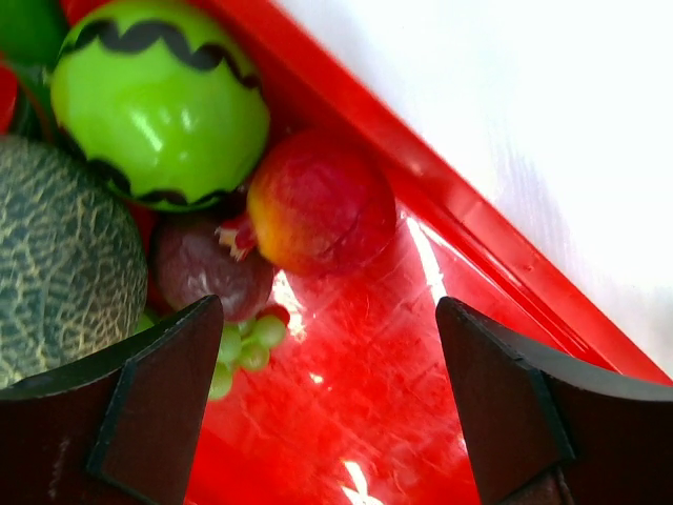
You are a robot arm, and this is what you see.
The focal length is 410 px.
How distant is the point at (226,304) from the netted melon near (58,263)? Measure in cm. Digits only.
7.2
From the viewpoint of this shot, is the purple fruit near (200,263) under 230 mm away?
Yes
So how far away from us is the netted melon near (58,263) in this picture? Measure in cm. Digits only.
13.5
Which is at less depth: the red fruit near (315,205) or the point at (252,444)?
red fruit near (315,205)
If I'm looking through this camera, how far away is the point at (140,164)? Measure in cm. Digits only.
14.7
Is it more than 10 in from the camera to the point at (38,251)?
No
